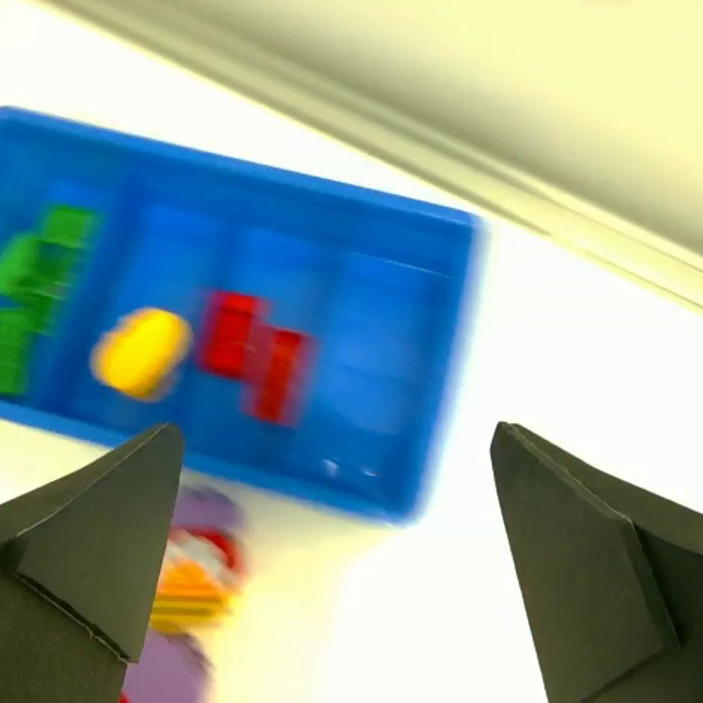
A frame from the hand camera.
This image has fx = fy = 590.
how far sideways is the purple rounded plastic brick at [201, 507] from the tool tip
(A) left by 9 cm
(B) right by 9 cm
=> A
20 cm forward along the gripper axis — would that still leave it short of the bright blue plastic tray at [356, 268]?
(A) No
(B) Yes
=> B
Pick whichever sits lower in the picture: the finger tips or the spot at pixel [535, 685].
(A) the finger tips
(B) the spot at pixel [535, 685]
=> B
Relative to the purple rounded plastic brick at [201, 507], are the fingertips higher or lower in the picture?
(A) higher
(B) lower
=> A
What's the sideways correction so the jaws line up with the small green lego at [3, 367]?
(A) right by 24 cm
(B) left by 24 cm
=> B
